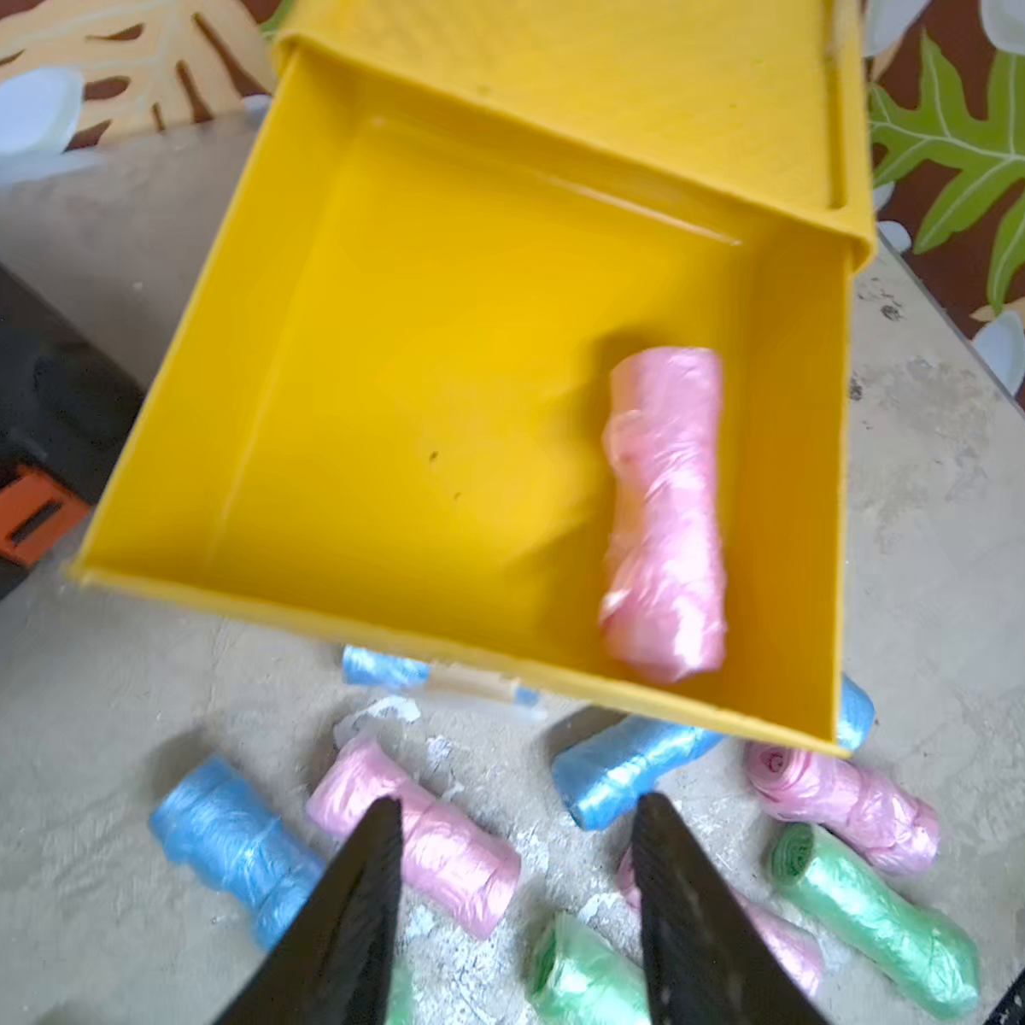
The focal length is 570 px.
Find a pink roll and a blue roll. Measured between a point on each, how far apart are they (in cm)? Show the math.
Pink roll: pixel (459, 866), depth ≈ 26.9 cm
Blue roll: pixel (613, 766), depth ≈ 29.3 cm
Offset across the image ≈ 8.3 cm
Depth offset = 29.3 − 26.9 = 2.4 cm
Distance = √(offset across the image² + depth offset²) = √(8.3² + 2.4²) = 8.6 cm
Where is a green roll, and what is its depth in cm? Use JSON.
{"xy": [910, 941], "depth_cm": 30.0}
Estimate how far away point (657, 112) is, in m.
0.181
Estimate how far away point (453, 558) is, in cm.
19.5
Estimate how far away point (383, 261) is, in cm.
22.0
